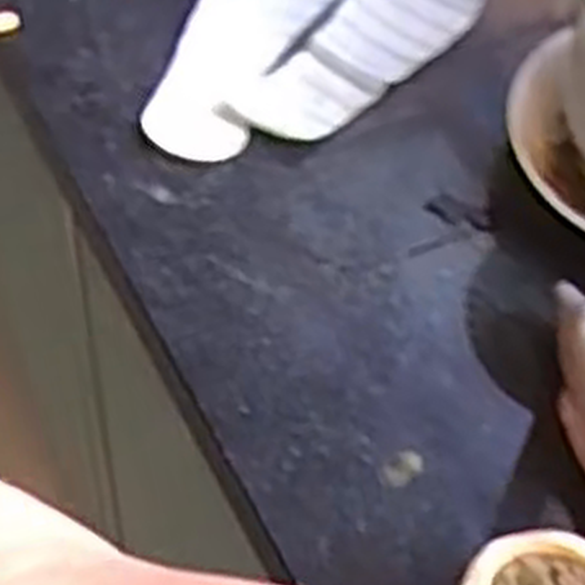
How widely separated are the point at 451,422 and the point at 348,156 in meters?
0.164

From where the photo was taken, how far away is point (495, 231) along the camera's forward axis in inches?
24.60

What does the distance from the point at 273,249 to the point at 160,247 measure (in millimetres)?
55

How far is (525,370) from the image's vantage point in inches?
23.66

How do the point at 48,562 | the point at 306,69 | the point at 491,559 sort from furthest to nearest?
the point at 306,69 > the point at 491,559 > the point at 48,562

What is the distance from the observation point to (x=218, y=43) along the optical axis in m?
0.685

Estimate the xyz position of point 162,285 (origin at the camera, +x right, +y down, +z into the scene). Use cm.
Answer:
(-6.2, -0.3, 59.7)

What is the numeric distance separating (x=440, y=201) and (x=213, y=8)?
0.574 feet

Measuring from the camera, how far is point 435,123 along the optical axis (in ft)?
2.173

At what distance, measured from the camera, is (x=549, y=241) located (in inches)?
24.31

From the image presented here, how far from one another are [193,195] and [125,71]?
0.096 metres

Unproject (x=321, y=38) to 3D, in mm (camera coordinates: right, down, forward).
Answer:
(15, -136, 685)

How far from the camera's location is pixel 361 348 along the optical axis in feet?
1.887

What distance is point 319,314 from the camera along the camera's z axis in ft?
1.929

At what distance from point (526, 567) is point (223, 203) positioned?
252 mm

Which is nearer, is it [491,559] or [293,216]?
[491,559]

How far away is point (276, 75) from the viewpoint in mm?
673

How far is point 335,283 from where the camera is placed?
23.60 inches

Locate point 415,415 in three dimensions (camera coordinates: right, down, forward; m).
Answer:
(0.055, 0.055, 0.555)

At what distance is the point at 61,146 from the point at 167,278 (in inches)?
3.99

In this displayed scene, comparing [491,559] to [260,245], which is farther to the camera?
[260,245]

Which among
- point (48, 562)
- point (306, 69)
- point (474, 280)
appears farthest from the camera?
point (306, 69)
